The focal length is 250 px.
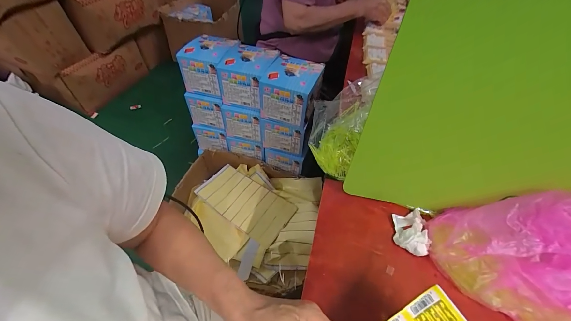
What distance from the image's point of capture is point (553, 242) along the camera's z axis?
304 mm

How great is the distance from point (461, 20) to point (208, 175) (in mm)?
898

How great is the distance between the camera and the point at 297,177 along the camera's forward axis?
3.092ft

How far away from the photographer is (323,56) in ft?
3.467

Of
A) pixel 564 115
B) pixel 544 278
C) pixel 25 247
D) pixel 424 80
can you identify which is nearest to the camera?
pixel 25 247

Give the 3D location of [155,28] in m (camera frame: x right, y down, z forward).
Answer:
(-0.861, -0.874, 1.668)

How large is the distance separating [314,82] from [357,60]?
0.148 m

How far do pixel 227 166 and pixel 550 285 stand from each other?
2.977ft

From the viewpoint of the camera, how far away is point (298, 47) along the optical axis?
3.222 feet

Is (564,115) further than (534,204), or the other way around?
(564,115)

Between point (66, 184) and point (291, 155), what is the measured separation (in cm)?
73.1

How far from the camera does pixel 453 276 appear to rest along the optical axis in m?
0.351

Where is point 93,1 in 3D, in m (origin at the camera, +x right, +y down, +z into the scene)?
(-1.003, -0.832, 1.316)

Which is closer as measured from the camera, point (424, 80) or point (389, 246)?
point (389, 246)

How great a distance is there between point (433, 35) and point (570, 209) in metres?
0.287

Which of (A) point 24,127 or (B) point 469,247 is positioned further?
(B) point 469,247

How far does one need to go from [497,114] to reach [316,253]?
502 mm

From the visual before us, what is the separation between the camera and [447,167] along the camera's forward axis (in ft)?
2.138

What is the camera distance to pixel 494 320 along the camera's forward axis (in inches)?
12.84

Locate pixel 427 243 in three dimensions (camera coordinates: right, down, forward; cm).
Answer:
(21.1, 12.2, 37.4)

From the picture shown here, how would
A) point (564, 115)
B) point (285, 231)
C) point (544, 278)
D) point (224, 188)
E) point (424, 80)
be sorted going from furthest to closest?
point (224, 188), point (285, 231), point (564, 115), point (424, 80), point (544, 278)

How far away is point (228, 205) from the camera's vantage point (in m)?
0.914

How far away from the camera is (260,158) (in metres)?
0.980
